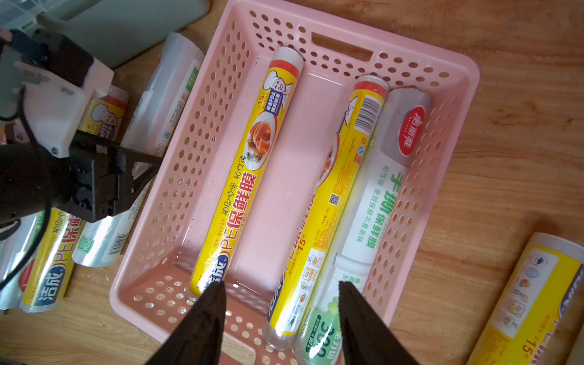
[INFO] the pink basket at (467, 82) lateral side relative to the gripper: right
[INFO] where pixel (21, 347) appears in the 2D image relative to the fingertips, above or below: below
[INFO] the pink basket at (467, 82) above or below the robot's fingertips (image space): above
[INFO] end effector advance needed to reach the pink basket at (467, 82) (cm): 13.9
